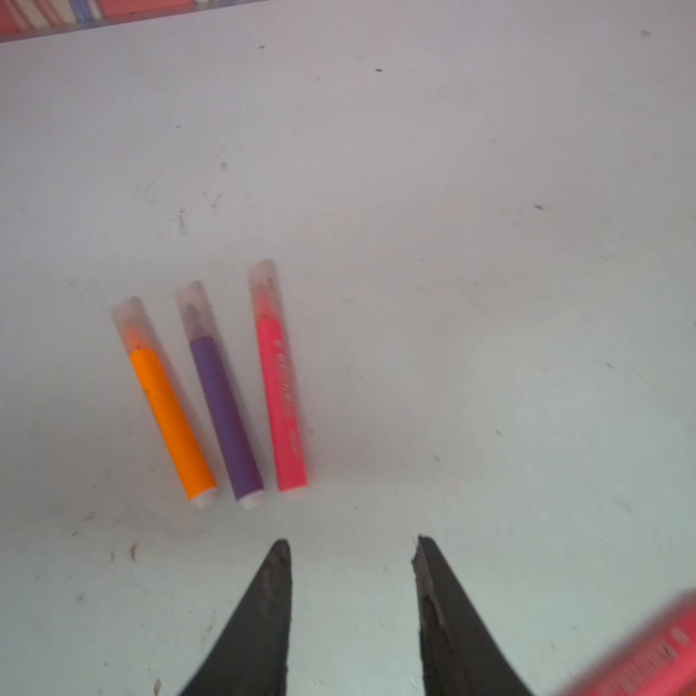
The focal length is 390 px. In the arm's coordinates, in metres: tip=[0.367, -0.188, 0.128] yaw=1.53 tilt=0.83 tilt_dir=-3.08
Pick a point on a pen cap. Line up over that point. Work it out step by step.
Pen cap: pixel (192, 296)
Spot straight below the gripper: (372, 531)
Offset right in the picture ≈ -0.116 m
Offset up in the picture ≈ 0.132 m
Picture right, in the arm's axes = (cos(yaw), sin(yaw)) = (cos(1.53), sin(1.53)) = (0.041, 0.999)
Picture up, in the arm's axes = (-sin(yaw), cos(yaw)) = (-0.999, 0.041)
Move = offset right · picture right + offset up · picture up = -0.116 · (0.041, 0.999) + 0.132 · (-0.999, 0.041) = (-0.137, -0.110) m
New position = tip + move = (0.367, -0.188) + (-0.137, -0.110) = (0.230, -0.298) m
Length of the move = √((-0.137)² + (-0.110)²) = 0.176 m
Lined up before the move (within 0.02 m)? 0.176 ≥ 0.02, so no
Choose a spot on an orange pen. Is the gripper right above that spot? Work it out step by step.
Orange pen: pixel (130, 317)
Spot straight below the gripper: (372, 531)
Offset right in the picture ≈ -0.153 m
Offset up in the picture ≈ 0.118 m
Picture right, in the arm's axes = (cos(yaw), sin(yaw)) = (cos(1.53), sin(1.53)) = (0.041, 0.999)
Picture up, in the arm's axes = (-sin(yaw), cos(yaw)) = (-0.999, 0.041)
Move = offset right · picture right + offset up · picture up = -0.153 · (0.041, 0.999) + 0.118 · (-0.999, 0.041) = (-0.124, -0.148) m
New position = tip + move = (0.367, -0.188) + (-0.124, -0.148) = (0.243, -0.336) m
Length of the move = √((-0.124)² + (-0.148)²) = 0.193 m
Lined up (within 0.02 m)? 0.193 ≥ 0.02, so no
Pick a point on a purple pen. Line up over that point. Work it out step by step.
Purple pen: pixel (234, 443)
Spot straight below the gripper: (372, 531)
Offset right in the picture ≈ -0.075 m
Offset up in the picture ≈ 0.042 m
Picture right, in the arm's axes = (cos(yaw), sin(yaw)) = (cos(1.53), sin(1.53)) = (0.041, 0.999)
Picture up, in the arm's axes = (-sin(yaw), cos(yaw)) = (-0.999, 0.041)
Move = offset right · picture right + offset up · picture up = -0.075 · (0.041, 0.999) + 0.042 · (-0.999, 0.041) = (-0.045, -0.073) m
New position = tip + move = (0.367, -0.188) + (-0.045, -0.073) = (0.322, -0.261) m
Length of the move = √((-0.045)² + (-0.073)²) = 0.086 m
Lined up before the move (within 0.02 m)? 0.086 ≥ 0.02, so no
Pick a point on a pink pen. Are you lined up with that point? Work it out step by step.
Pink pen: pixel (276, 366)
Spot straight below the gripper: (372, 531)
Offset right in the picture ≈ -0.053 m
Offset up in the picture ≈ 0.083 m
Picture right, in the arm's axes = (cos(yaw), sin(yaw)) = (cos(1.53), sin(1.53)) = (0.041, 0.999)
Picture up, in the arm's axes = (-sin(yaw), cos(yaw)) = (-0.999, 0.041)
Move = offset right · picture right + offset up · picture up = -0.053 · (0.041, 0.999) + 0.083 · (-0.999, 0.041) = (-0.085, -0.050) m
New position = tip + move = (0.367, -0.188) + (-0.085, -0.050) = (0.282, -0.238) m
Length of the move = √((-0.085)² + (-0.050)²) = 0.099 m
Lined up (within 0.02 m)? 0.099 ≥ 0.02, so no
